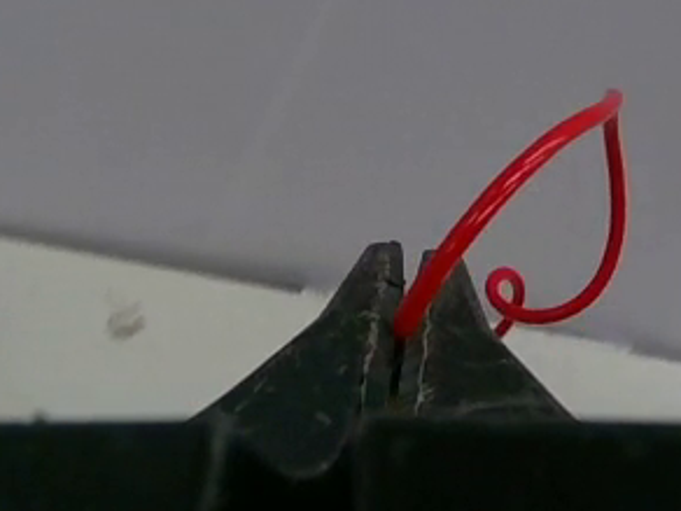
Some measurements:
> Camera distance of point (5,337)? I need it in mm. Leave out the unit.
659
> At what distance from the camera does point (255,418) appear? I need it in mm. Leave out the unit.
83
> I want to know how far point (556,255) is from the camera. I need it in mm. Leave out the unit.
716
> How much is the distance from point (675,24) to point (668,257)? I need it in mm. Leave out the unit.
258
> whats closer to the camera point (178,348) or point (675,24)
point (675,24)
> If I'm looking through this camera, how far away is point (572,276)? I need it in mm. Leave out the unit.
743
